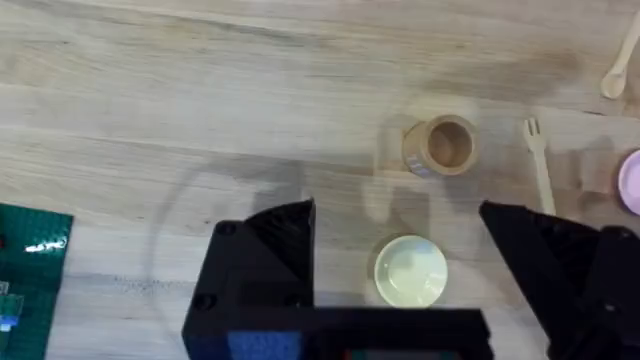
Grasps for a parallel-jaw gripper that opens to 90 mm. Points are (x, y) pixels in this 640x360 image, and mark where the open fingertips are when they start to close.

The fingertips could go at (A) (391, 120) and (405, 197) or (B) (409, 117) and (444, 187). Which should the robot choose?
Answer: B

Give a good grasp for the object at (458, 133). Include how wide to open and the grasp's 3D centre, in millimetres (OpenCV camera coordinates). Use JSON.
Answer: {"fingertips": [[425, 111], [446, 185]], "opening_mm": 79, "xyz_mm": [122, -36, 374]}

